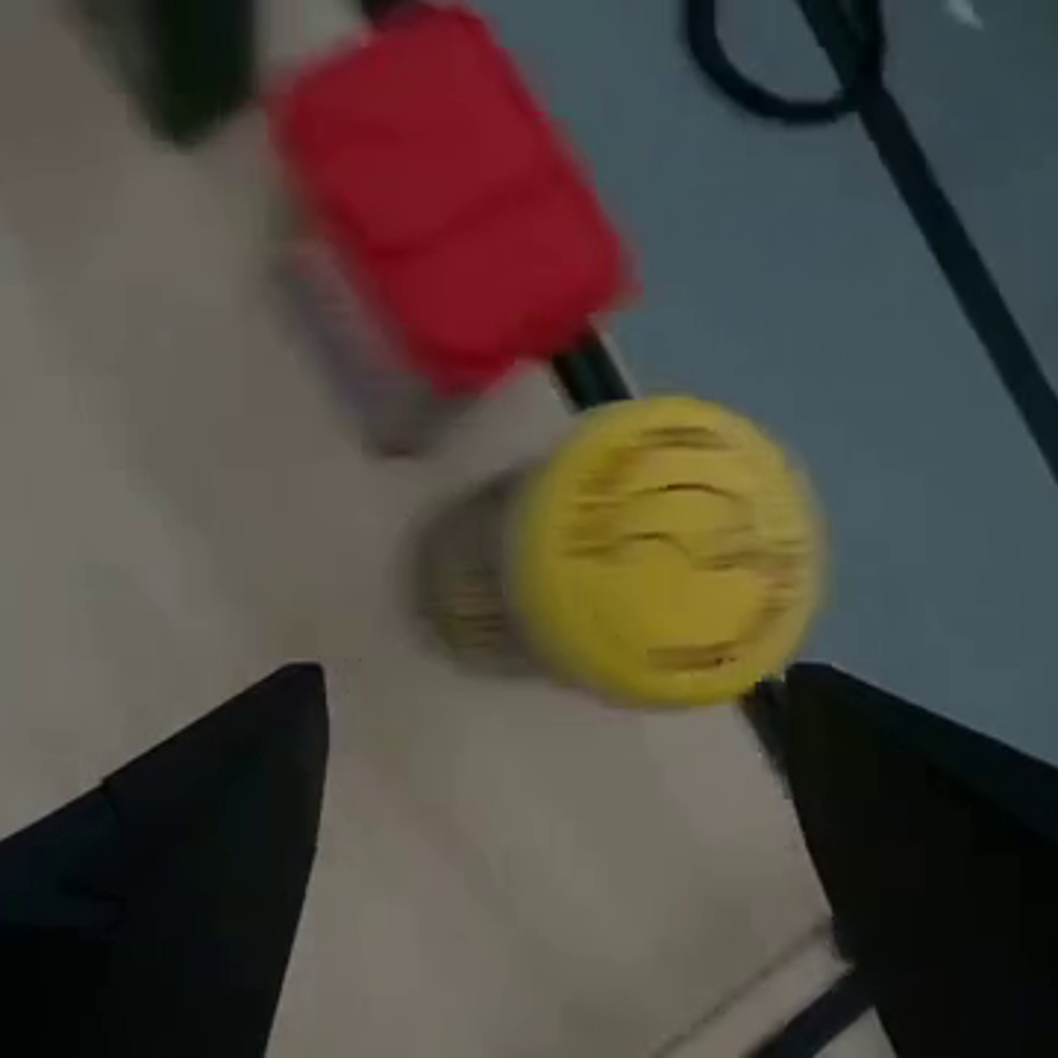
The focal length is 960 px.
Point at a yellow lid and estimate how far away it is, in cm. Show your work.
Position in the image: (668, 527)
Opposite edges: (515, 551), (821, 551)
Span in pixels = 821 - 515 = 306 px
Actual span ≈ 4.7 cm
Depth = focal length × actual span / span in pixels = 960 × 4.7 / 306 = 14.7 cm
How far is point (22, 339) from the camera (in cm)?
22.9
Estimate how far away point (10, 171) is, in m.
0.23
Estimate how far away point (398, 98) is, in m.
0.16
